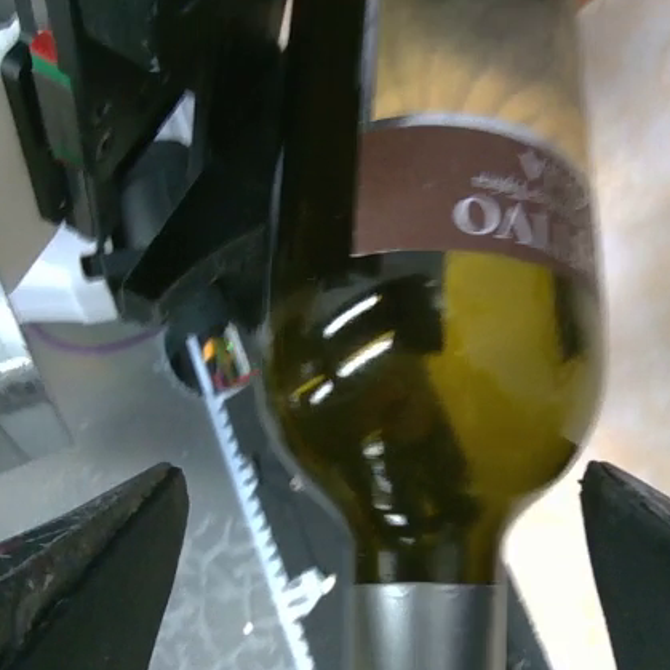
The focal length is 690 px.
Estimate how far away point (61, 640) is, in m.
0.093
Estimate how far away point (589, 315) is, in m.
0.132
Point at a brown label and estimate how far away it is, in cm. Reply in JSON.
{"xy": [466, 187], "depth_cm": 12.5}
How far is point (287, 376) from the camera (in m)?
0.128
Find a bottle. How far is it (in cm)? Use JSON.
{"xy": [434, 363], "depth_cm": 11.9}
